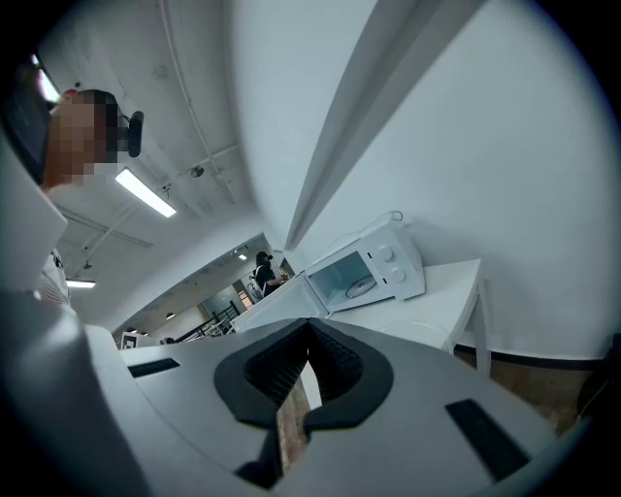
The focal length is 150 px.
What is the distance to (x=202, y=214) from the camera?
3077mm

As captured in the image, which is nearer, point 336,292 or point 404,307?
point 404,307

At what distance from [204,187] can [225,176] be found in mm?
595

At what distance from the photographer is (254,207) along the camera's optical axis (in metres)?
3.541

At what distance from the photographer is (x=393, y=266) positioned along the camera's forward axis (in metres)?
0.401

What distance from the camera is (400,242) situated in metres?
0.378

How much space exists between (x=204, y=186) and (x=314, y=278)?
10.234 ft

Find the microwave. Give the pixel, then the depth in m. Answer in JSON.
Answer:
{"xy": [374, 268], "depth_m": 0.475}

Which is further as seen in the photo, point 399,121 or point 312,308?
point 312,308

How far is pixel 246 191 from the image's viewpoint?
3.266 metres

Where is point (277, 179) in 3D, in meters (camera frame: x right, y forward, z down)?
(-0.318, 1.311, -0.655)

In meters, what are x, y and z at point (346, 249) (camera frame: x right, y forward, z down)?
(0.130, 0.512, 0.008)

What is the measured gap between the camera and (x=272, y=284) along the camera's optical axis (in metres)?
2.071

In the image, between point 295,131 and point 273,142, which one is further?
point 273,142

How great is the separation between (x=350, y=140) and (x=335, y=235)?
810 millimetres

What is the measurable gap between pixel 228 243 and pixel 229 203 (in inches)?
41.25

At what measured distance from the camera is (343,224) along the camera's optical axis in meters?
1.106

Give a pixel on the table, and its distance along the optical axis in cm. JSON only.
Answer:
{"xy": [441, 287], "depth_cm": 34.9}

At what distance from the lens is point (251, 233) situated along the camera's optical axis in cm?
342.8
